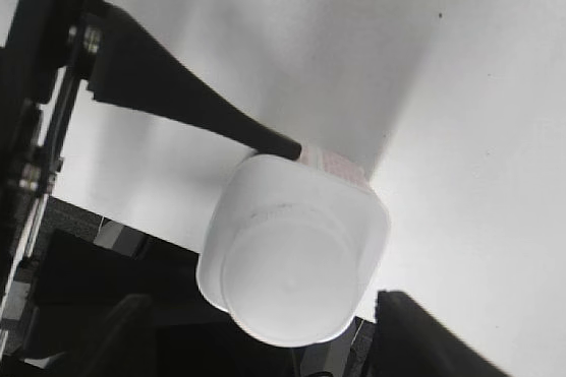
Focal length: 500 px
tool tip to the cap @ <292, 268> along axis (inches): 0.9
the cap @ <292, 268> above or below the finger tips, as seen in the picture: above
